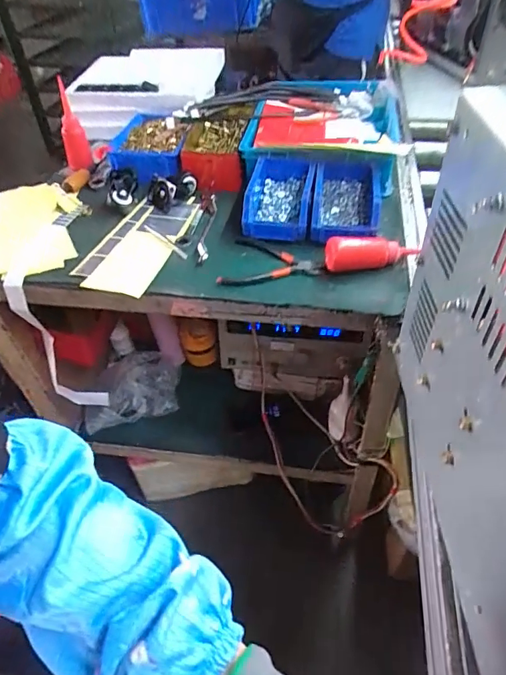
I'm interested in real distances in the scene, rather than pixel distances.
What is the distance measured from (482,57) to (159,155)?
2.851ft

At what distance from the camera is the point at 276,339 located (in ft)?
3.24

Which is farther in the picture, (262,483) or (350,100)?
(262,483)

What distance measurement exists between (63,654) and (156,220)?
66.6 centimetres

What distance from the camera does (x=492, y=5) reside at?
1.10 metres

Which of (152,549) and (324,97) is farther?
(324,97)

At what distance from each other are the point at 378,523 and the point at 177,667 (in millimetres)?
985

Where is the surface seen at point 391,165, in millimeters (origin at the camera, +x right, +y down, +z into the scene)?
(230, -285, 760)

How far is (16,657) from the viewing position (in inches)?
29.01

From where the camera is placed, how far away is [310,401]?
1.09 metres

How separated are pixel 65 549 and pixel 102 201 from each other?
28.99 inches

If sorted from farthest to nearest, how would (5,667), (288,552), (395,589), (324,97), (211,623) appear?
(395,589) > (288,552) > (324,97) > (5,667) > (211,623)

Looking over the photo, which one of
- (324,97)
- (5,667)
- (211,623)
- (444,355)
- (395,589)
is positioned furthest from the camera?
(395,589)

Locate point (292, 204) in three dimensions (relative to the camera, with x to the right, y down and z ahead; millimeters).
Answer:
(68, -227, 782)

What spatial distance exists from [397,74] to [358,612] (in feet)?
5.06

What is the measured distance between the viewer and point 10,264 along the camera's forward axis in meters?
0.72

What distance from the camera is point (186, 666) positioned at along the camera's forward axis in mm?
263

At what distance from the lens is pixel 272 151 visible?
2.545 feet

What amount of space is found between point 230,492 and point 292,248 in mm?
817

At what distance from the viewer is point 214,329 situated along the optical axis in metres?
1.03

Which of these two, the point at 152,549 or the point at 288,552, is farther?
the point at 288,552

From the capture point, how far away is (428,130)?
1155 mm

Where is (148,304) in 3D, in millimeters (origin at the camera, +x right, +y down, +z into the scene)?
(-154, -49, 673)
